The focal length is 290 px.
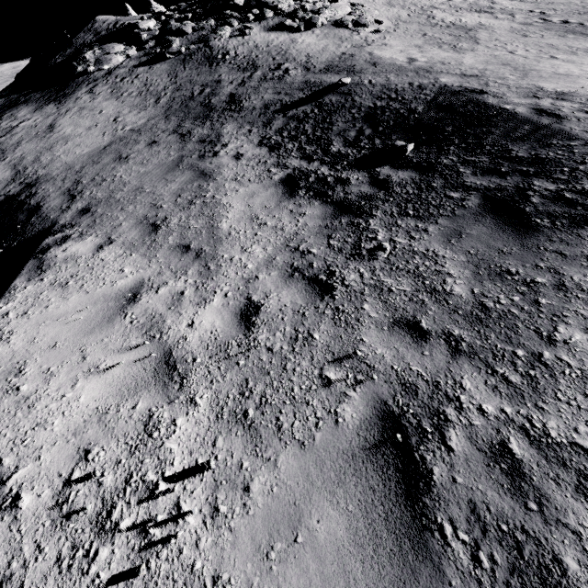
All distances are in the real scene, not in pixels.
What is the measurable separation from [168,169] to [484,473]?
9.28m

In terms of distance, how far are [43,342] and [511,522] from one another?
5.02m

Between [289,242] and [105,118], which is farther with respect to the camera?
[105,118]

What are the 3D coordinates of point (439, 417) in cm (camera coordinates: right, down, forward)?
(122, 104, 247)

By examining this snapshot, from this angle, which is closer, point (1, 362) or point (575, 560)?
point (575, 560)

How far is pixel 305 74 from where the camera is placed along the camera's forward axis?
1233 centimetres

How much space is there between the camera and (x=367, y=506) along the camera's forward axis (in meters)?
2.09

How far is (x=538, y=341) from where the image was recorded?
2.80m

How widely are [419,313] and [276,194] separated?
4215 mm

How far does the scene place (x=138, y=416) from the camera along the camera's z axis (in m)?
2.85

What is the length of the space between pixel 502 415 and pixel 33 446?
4060 millimetres

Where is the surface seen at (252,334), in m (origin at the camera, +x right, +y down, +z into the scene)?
(-0.51, 0.50, 3.58)

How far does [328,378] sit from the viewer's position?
294 cm

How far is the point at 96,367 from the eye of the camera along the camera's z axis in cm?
334

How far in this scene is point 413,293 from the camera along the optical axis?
360cm

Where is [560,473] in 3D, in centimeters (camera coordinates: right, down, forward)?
(186, 125, 204)

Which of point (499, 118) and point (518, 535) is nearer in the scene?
point (518, 535)

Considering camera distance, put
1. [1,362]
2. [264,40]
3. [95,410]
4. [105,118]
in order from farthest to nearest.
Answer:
[264,40] → [105,118] → [1,362] → [95,410]

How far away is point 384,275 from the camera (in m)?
3.95

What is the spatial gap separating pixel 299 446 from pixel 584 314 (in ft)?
10.0

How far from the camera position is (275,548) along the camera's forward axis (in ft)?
6.57

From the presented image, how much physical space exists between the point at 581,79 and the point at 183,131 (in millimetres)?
12144

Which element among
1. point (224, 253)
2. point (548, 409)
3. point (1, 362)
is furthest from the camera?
point (224, 253)
